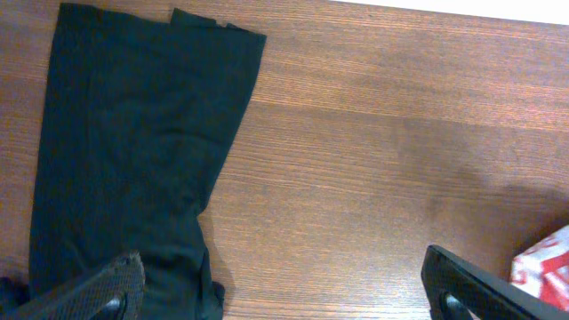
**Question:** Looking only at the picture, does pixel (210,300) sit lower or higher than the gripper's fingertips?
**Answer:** Lower.

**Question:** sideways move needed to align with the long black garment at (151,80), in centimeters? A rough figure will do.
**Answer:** 17 cm to the left.

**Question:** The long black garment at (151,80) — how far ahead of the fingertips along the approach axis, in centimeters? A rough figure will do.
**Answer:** Approx. 30 cm.

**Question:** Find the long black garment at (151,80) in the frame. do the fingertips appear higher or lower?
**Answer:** Lower.

